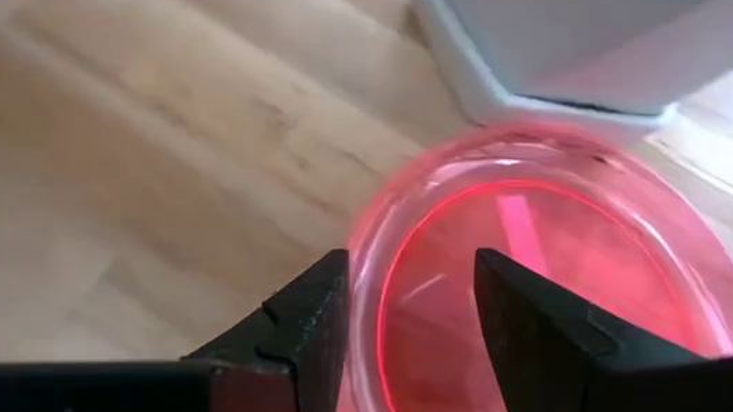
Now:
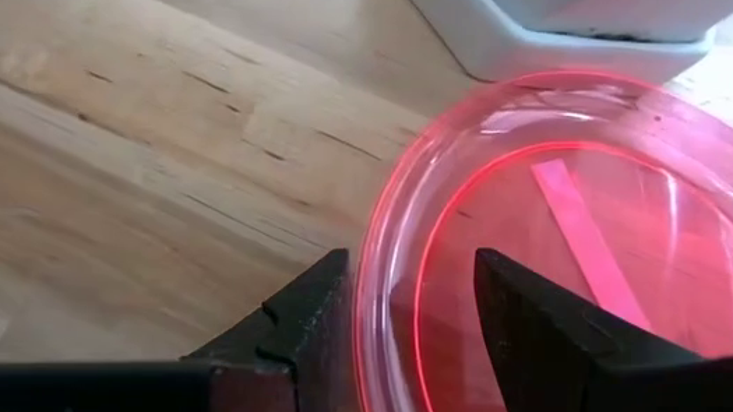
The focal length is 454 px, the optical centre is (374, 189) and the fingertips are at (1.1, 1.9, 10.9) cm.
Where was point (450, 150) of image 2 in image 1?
[435, 176]
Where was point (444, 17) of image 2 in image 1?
[453, 70]
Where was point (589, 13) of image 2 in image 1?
[567, 84]
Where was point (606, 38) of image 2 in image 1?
[575, 105]
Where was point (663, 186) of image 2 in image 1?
[607, 226]
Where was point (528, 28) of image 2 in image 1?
[512, 92]
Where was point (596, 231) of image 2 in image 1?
[540, 253]
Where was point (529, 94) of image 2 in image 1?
[507, 141]
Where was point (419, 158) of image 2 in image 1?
[408, 179]
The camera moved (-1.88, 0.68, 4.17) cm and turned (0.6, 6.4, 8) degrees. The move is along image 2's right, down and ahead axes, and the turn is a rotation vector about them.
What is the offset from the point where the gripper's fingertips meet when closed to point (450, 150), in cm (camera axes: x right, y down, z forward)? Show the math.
Match in image 1: (435, 176)
Lens distortion: small
Corrected for the turn = (435, 176) rotated by (-0.6, -6.4, -8) degrees = (382, 176)
Parallax in x = 382 - 450 = -68 px
Pixels from centre = 382 - 374 = 8 px
Depth = (focal length * move right - pixels from centre * move ahead) / parallax = (454 * (-1.88) - 8 * 4.17) / (-68) = (-853.52 - 33.36) / (-68) = -886.88 / (-68) = 13.0 cm
Right of the camera = (x - centre x) * depth / focal length = (450 - 374) * 13.0 / 454 = 2.2 cm
Down from the camera = (y - centre y) * depth / focal length = (150 - 189) * 13.0 / 454 = -1.1 cm
Offset = (right, down, depth) - fingertips = (2.2, -1.1, 13.0) - (1.1, 1.9, 10.9) = (1.1, -3.0, 2.1) cm
Between the fingers? no
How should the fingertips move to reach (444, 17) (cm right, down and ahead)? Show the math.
Match in image 1: (453, 70)
Lens distortion: small
Corrected for the turn = (453, 70) rotated by (-0.6, -6.4, -8) degrees = (385, 70)
Parallax in x = 385 - 444 = -59 px
Pixels from centre = 385 - 374 = 11 px
Depth = (focal length * move right - pixels from centre * move ahead) / parallax = (454 * (-1.88) - 11 * 4.17) / (-59) = (-853.52 - 45.87) / (-59) = -899.39 / (-59) = 15.2 cm
Right of the camera = (x - centre x) * depth / focal length = (444 - 374) * 15.2 / 454 = 2.3 cm
Down from the camera = (y - centre y) * depth / focal length = (17 - 189) * 15.2 / 454 = -5.8 cm
Offset = (right, down, depth) - fingertips = (2.3, -5.8, 15.2) - (1.1, 1.9, 10.9) = (1.2, -7.7, 4.3) cm
Between the fingers? no
